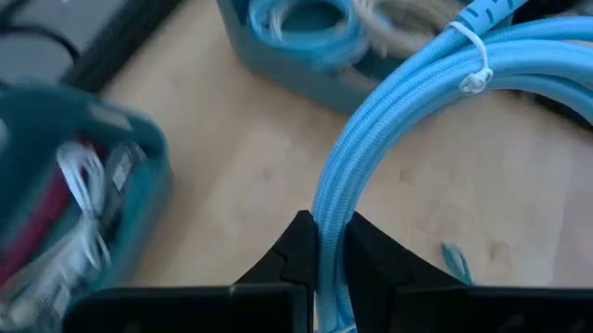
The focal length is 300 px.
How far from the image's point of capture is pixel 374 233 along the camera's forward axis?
3.37 inches

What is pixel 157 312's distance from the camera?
36mm

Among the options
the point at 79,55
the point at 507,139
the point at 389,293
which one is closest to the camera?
the point at 389,293

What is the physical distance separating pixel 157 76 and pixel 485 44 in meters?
0.338

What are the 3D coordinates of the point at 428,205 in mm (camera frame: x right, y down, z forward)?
(147, 41, 339)

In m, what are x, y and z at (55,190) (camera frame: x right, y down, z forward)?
(-0.220, 0.018, 0.268)

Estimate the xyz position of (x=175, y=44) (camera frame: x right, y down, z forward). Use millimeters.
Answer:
(-146, -148, 352)

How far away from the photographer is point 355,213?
0.339 feet

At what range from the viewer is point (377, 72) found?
0.357 metres

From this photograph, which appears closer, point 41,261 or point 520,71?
point 520,71

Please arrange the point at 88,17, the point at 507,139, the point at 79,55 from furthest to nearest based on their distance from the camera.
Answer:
the point at 88,17 → the point at 507,139 → the point at 79,55

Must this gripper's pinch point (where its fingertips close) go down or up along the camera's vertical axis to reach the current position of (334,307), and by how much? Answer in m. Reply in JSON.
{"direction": "down", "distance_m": 0.024}

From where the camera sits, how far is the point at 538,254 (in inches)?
13.36

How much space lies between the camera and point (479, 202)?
349 mm

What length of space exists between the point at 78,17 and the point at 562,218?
1707 mm

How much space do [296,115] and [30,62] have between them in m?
1.354

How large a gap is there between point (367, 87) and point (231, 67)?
0.537ft

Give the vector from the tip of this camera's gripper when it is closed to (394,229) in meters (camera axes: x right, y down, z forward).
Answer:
(0.093, 0.046, 0.215)

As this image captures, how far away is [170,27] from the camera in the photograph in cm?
35.8

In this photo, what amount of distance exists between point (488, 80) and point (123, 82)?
0.355 m

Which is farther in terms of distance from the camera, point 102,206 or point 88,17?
point 88,17

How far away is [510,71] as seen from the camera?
0.085 metres

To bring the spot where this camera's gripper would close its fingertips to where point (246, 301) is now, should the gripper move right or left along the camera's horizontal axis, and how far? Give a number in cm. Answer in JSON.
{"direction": "left", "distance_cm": 1.6}

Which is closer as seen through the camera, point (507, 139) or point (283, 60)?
point (283, 60)

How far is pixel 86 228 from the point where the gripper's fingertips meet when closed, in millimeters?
230

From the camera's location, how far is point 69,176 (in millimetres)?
251

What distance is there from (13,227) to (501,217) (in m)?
0.497
